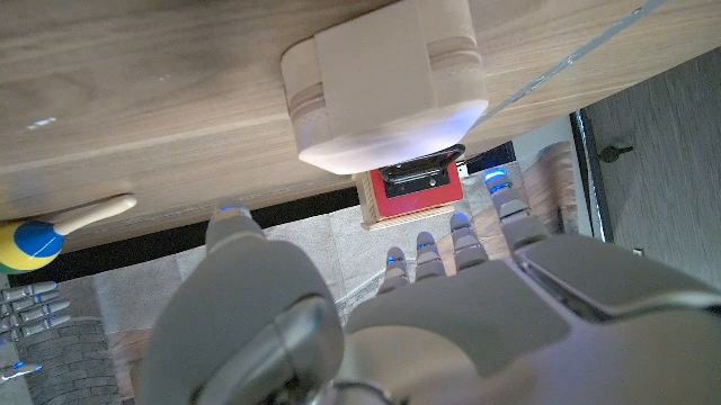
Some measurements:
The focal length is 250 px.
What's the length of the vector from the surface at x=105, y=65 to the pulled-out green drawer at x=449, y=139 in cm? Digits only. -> Not in this picture
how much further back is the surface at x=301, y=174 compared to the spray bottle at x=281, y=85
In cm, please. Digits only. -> No spray bottle in this image
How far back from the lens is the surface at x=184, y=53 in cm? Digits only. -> 11.0
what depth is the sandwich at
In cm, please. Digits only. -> Sandwich not visible
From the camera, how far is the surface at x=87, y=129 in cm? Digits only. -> 15.0
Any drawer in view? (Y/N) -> Y
